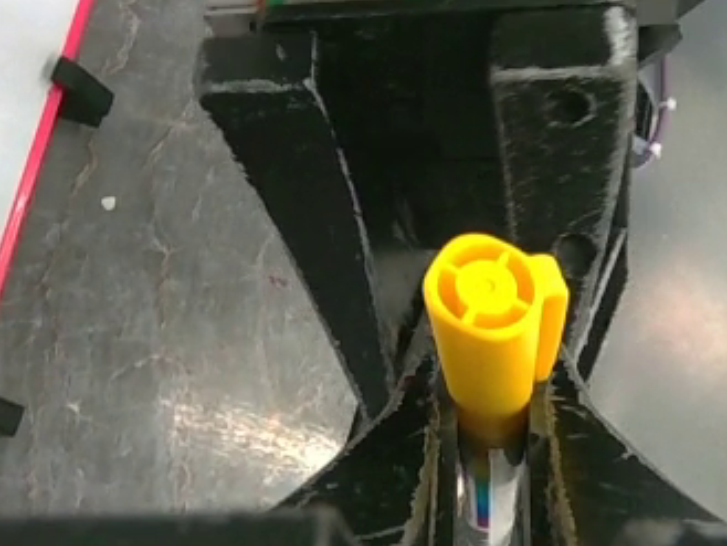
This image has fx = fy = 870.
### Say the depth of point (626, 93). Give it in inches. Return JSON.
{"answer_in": 5.0}

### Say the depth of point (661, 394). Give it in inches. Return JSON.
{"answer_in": 20.8}

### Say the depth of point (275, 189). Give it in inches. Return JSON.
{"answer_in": 6.2}

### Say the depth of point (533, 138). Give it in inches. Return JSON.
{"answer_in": 5.4}

